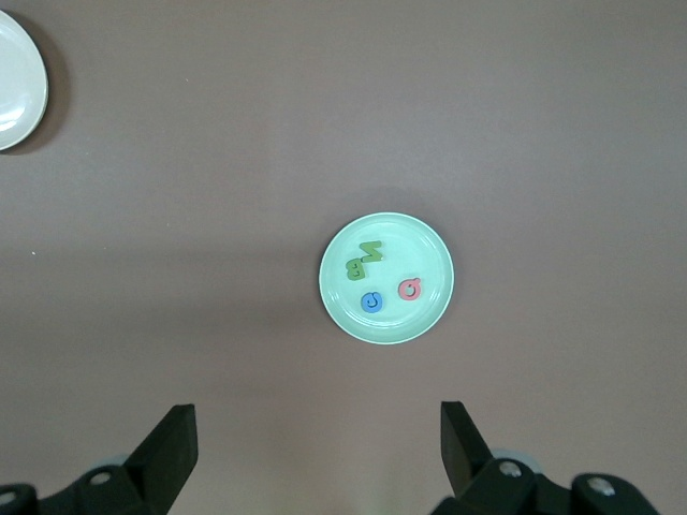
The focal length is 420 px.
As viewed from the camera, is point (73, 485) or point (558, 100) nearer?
point (73, 485)

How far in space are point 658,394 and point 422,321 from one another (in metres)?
0.408

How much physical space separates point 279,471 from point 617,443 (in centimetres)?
55.7

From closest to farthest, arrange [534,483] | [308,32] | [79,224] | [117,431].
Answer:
[534,483] < [308,32] < [79,224] < [117,431]

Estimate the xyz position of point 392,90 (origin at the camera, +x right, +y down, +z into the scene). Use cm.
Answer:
(6.6, -24.1, 59.2)

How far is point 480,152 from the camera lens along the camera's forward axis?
0.605 m

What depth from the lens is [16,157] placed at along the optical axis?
605 mm

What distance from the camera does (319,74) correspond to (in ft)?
1.932

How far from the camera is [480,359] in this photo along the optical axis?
0.652 m

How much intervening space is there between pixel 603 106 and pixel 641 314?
0.323 meters

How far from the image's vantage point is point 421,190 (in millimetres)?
613

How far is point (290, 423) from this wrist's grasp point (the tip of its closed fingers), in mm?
551

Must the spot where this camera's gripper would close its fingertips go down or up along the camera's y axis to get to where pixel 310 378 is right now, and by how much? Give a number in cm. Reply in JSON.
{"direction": "down", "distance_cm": 12.9}

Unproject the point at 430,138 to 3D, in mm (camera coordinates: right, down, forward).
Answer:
(123, -175, 602)

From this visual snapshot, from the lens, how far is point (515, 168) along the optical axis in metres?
0.609

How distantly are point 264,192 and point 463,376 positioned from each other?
41.9cm

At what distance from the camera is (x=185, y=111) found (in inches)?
23.47

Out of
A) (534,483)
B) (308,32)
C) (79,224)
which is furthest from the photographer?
(79,224)

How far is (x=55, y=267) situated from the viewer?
0.630m

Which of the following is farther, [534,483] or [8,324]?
[8,324]

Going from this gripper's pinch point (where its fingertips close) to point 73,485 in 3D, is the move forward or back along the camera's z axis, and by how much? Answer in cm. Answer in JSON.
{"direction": "back", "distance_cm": 6.2}

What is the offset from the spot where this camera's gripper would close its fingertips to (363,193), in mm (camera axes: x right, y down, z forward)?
(36, -157, 451)

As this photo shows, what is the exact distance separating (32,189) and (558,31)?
0.797 meters

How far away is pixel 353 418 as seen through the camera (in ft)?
2.189

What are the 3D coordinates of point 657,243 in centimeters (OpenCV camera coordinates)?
(47.2, -2.5, 62.4)

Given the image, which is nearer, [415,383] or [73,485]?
[73,485]

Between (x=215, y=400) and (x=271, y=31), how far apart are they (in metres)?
0.563
